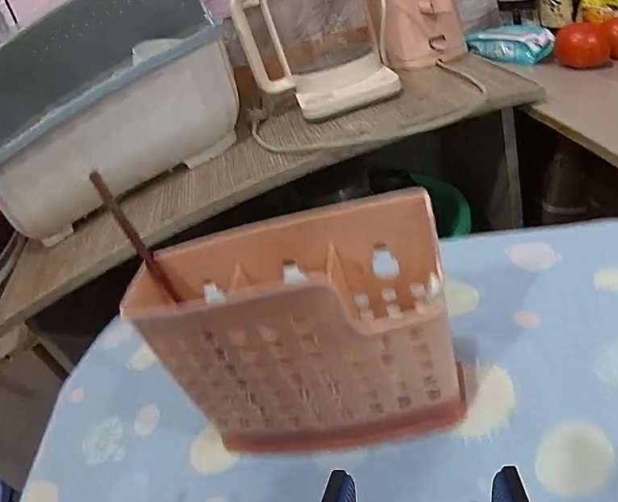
[request] how far behind the surface at (x=475, y=290), depth-wise, is the surface at (x=115, y=52)? I need it in inches.
[reply] about 14.8 inches
[request] How far from the surface at (x=374, y=79) is the surface at (x=548, y=152)? I need it in inches.
[reply] about 12.2 inches
[request] What's farther from the viewpoint: the surface at (x=548, y=152) or the surface at (x=463, y=407)?
[reply] the surface at (x=548, y=152)
